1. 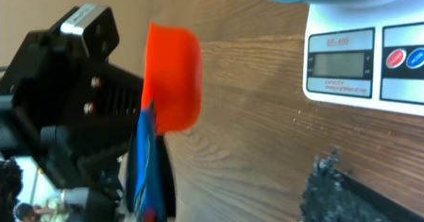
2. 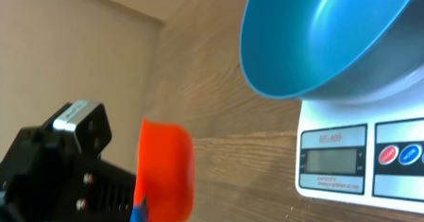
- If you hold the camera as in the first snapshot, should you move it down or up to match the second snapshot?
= up
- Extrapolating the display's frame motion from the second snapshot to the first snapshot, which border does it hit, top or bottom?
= top
